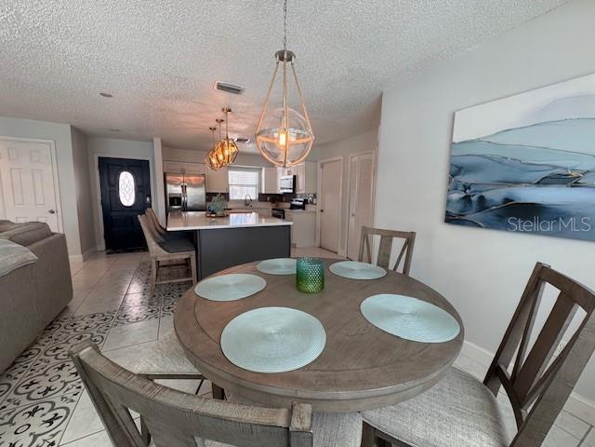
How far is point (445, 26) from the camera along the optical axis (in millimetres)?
1607

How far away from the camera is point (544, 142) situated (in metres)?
1.50

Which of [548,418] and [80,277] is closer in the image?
[548,418]

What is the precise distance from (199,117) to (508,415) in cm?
427

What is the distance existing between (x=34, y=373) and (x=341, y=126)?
4.22 metres

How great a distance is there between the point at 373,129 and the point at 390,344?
390 cm

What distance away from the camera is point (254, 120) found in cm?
368

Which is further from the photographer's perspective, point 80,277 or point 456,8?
point 80,277

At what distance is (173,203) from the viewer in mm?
5434

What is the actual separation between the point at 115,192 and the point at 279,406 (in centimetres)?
615

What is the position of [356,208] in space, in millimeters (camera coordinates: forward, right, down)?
(4559, 1087, -283)

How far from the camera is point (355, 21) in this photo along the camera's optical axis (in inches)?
61.8

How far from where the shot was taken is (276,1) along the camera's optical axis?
1418 millimetres

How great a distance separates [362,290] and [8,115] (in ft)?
18.0

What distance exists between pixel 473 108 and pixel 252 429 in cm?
229

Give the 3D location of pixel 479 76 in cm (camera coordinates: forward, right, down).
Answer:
(181, 133, -107)

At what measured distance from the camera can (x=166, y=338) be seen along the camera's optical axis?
1.29m

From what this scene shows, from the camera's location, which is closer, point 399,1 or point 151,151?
point 399,1

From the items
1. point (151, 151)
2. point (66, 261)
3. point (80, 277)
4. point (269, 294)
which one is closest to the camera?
point (269, 294)

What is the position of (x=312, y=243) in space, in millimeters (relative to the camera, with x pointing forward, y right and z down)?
(5855, 363, 473)

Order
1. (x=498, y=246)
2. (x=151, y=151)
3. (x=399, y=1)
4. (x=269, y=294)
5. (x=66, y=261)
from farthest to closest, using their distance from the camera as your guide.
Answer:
(x=151, y=151) → (x=66, y=261) → (x=498, y=246) → (x=399, y=1) → (x=269, y=294)

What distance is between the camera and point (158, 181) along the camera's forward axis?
5.09m

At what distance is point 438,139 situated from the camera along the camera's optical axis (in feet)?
6.80
